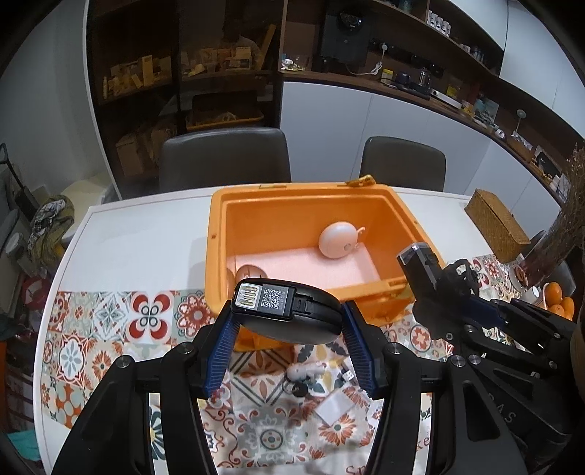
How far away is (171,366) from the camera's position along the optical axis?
0.202 ft

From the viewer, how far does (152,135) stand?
85.4 centimetres

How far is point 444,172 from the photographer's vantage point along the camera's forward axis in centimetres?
64.6

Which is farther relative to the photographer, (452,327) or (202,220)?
(202,220)

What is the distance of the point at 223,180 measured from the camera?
1.952ft

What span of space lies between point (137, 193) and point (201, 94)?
2.136 ft

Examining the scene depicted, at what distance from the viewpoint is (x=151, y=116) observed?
93.9 centimetres

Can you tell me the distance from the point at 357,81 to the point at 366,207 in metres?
0.823

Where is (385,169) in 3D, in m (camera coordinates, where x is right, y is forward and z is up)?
(0.289, 0.610, 0.240)

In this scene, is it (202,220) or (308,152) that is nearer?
(202,220)

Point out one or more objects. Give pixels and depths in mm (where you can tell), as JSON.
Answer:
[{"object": "wicker box", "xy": [495, 224]}, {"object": "patterned tile mat", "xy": [94, 336]}, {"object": "orange crate", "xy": [216, 253], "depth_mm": 233}, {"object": "small rose-gold oval case", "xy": [249, 272]}, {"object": "pink round toy", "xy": [338, 239], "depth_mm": 367}]

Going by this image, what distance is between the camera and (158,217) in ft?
1.519

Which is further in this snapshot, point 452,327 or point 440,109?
point 440,109

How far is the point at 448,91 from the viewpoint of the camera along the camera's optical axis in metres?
1.086

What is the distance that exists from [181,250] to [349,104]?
856 mm

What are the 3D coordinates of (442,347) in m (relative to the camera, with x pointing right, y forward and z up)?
(0.280, 0.313, -0.181)

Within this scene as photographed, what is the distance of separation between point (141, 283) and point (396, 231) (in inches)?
17.98

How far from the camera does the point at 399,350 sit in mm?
73
